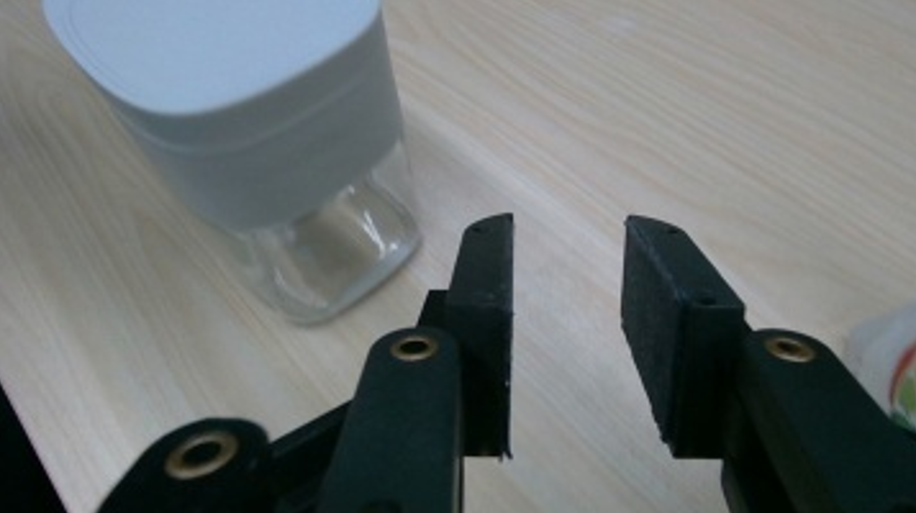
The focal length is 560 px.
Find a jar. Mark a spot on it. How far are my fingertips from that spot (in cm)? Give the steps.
Where the fingertips would meet: pixel (566, 257), depth: about 11.2 cm
Jar: pixel (239, 85), depth: about 13.0 cm
Ahead = object depth - fingertip depth = 13.0 - 11.2 = 1.8 cm
Right of the fingertips: about -7.5 cm
Down from the fingertips: about -3.9 cm
Total distance = sqrt(ahead^2 + right^2 + down^2) = sqrt(1.8^2 + (-7.5)^2 + (-3.9)^2) = 8.6 cm
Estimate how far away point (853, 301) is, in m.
0.237
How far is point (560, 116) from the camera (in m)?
0.294
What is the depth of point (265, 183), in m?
0.150
